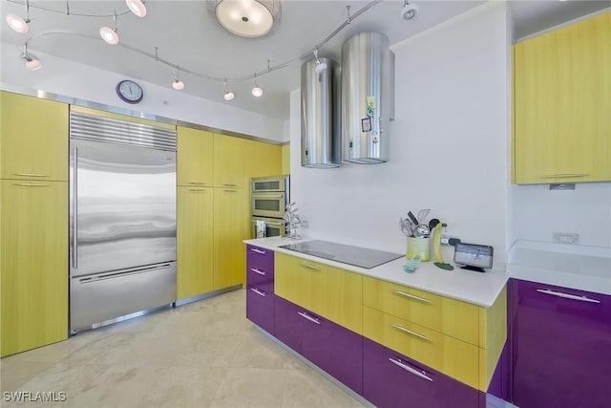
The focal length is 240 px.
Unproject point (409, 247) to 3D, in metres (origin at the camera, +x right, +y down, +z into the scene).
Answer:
(0.77, 0.33, 1.80)

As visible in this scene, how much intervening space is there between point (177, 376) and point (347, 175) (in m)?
2.19

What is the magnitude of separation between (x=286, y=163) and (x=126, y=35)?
2.44m

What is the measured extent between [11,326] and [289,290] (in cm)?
236

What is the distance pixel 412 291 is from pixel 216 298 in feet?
9.12

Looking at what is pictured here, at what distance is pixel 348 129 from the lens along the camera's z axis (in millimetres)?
1896

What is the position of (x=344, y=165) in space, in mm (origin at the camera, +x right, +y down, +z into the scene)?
(382, -378, 2396)

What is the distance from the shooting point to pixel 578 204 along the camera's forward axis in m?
1.64

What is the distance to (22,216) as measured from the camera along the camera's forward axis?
2.07 m

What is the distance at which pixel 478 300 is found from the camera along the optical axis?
108 centimetres

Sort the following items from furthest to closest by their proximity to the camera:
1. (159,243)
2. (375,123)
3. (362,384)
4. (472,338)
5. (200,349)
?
(159,243)
(200,349)
(375,123)
(362,384)
(472,338)

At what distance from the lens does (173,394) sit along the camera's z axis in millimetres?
1689

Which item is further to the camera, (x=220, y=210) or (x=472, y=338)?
(x=220, y=210)

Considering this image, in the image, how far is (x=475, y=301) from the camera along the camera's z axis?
42.6 inches

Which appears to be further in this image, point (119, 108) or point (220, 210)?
point (220, 210)

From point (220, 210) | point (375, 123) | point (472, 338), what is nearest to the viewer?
point (472, 338)

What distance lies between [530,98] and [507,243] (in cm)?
94

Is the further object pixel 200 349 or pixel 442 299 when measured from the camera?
pixel 200 349

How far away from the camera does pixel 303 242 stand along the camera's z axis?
249cm

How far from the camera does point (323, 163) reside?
7.25ft

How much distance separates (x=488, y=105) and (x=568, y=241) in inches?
43.0

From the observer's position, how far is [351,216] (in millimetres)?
2352

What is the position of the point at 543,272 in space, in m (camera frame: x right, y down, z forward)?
(1.36, 0.39, 1.38)
